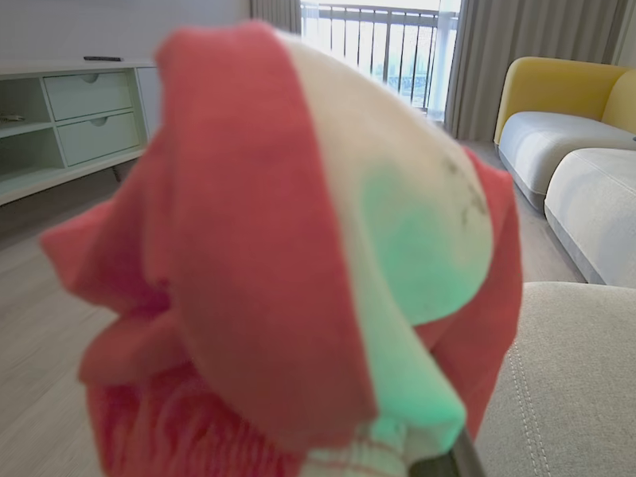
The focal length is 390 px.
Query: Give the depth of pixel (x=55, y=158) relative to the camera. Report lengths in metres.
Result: approximately 1.463 metres
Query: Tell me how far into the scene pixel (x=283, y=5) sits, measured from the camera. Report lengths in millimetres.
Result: approximately 3324 millimetres
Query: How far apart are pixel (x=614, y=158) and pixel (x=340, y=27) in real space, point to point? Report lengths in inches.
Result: approximately 113.7 inches
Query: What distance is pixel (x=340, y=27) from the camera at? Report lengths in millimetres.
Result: approximately 3465 millimetres
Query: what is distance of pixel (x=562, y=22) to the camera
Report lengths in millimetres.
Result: approximately 2958 millimetres
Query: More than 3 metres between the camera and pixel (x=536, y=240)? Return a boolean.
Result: false
